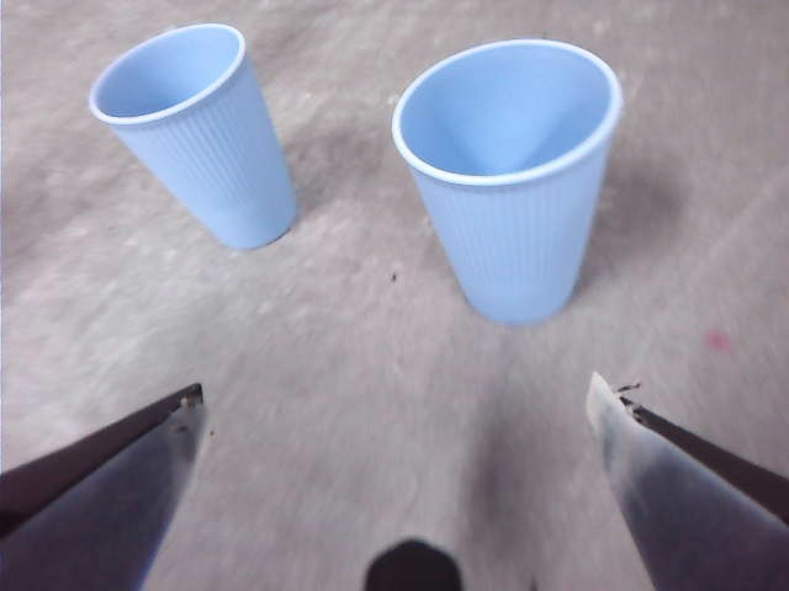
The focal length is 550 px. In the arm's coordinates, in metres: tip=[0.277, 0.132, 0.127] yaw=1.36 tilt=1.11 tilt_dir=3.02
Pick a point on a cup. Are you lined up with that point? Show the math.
Cup: pixel (217, 154)
Going straight down, the gripper lands at: (454, 551)
Error right in the image ≈ -0.101 m
Error up in the image ≈ 0.170 m
Image right, in the arm's axes = (cos(yaw), sin(yaw)) = (cos(1.36), sin(1.36)) = (0.209, 0.978)
Image up, in the arm's axes = (-sin(yaw), cos(yaw)) = (-0.978, 0.209)
Move = error right * image right + error up * image up = -0.101 * (0.209, 0.978) + 0.170 * (-0.978, 0.209) = (-0.187, -0.063) m
Target = tip + move = (0.277, 0.132) + (-0.187, -0.063) = (0.090, 0.069) m
Distance to move = sqrt((-0.187)^2 + (-0.063)^2) = 0.197 m
Lined up (within 0.02 m)? 0.197 >= 0.02, so no
